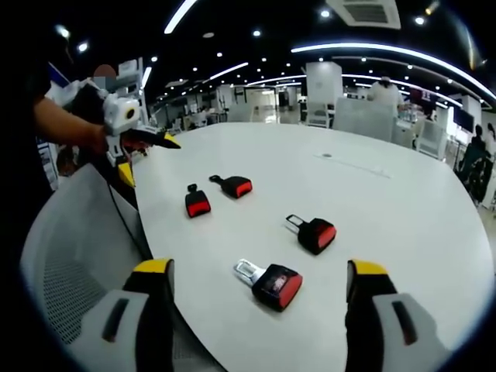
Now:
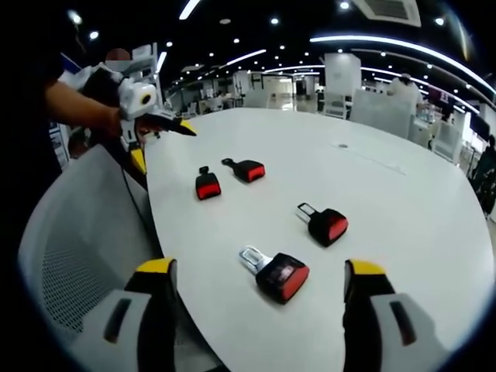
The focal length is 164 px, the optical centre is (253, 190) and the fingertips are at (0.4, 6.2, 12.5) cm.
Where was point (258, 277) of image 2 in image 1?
[254, 288]
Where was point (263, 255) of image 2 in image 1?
[256, 267]
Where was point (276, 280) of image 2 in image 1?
[271, 289]
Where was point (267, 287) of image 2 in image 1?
[263, 297]
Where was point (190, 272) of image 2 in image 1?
[187, 288]
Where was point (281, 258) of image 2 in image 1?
[275, 269]
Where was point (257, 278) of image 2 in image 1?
[253, 289]
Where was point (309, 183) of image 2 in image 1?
[295, 194]
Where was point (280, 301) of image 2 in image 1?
[277, 310]
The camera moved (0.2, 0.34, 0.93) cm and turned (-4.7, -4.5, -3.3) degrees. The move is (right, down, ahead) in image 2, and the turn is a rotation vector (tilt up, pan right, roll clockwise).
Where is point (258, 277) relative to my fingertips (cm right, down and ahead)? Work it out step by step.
In image 1: (254, 288)
Lens distortion: too large to triangulate
Depth by eye ~ 16.3 cm
Right of the camera ~ 0.6 cm
Down from the camera ~ 9.6 cm
Offset = (right, down, depth) - fingertips = (0.6, 9.6, 16.3) - (0.4, 6.2, 12.5) = (0.2, 3.4, 3.8) cm
Would closing now pinch that exact spot? no
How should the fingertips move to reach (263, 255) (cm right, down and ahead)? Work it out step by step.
In image 1: (256, 267)
Lens distortion: small
With the camera's turn undone = (256, 267) rotated by (4.7, 4.5, 3.3) degrees = (265, 252)
Disparity in y = 252 - 255 = -3 px, too small to triangulate
Depth by eye ~ 20.5 cm
Right of the camera ~ 1.3 cm
Down from the camera ~ 8.6 cm
Offset = (right, down, depth) - fingertips = (1.3, 8.6, 20.5) - (0.4, 6.2, 12.5) = (0.9, 2.4, 8.0) cm
Would closing now pinch that exact spot? no
